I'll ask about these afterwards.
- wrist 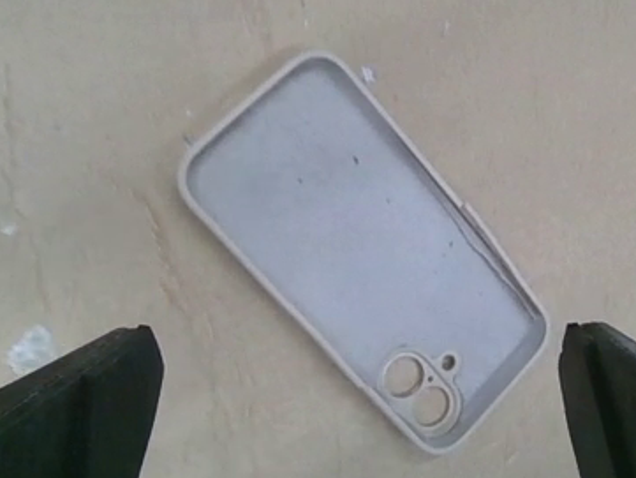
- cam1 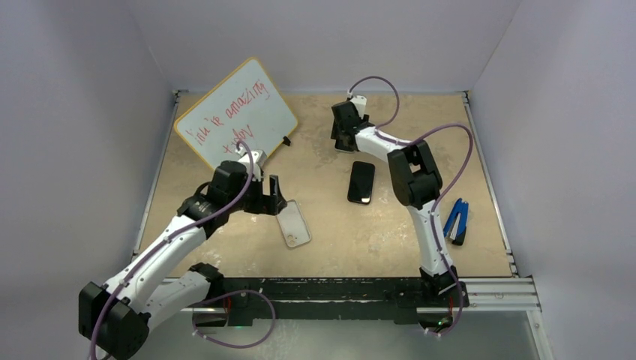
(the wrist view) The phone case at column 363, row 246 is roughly 7.7 cm across.
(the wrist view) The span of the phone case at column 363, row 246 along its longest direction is 15.4 cm.
